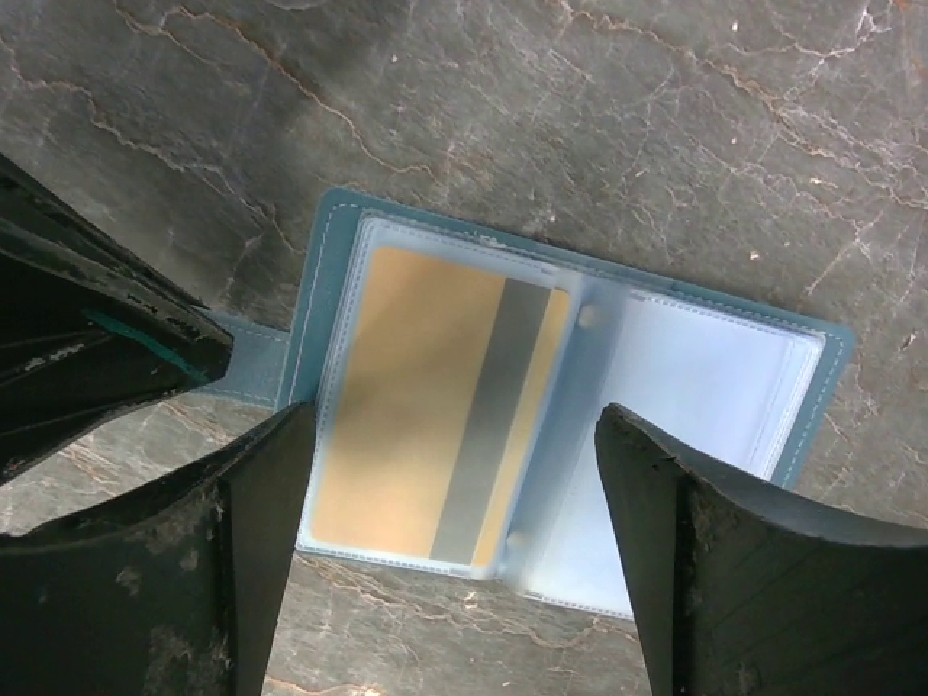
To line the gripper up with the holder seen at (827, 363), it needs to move 11.9 cm right.
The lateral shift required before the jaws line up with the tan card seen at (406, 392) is 1.3 cm left.
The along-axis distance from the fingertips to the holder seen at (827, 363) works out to 2.8 cm.
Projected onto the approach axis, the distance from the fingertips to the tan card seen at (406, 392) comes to 0.8 cm.
